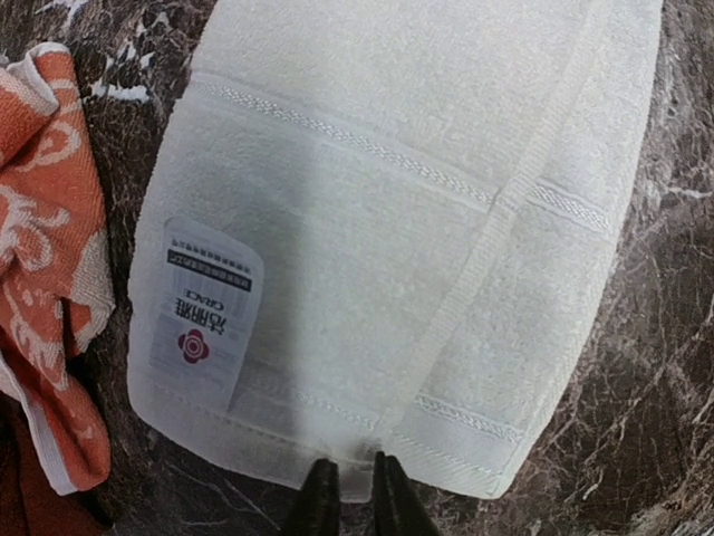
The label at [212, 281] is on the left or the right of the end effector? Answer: left
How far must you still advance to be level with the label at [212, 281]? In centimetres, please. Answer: 3.1 cm
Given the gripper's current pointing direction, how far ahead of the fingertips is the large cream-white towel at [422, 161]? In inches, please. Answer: 1.4 in
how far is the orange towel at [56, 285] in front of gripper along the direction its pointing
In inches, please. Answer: 1.4 in
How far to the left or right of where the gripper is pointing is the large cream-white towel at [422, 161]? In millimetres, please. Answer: 16 mm to the right
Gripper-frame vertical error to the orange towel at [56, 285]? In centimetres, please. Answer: 3.7 cm up
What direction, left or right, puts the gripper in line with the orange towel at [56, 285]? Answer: left
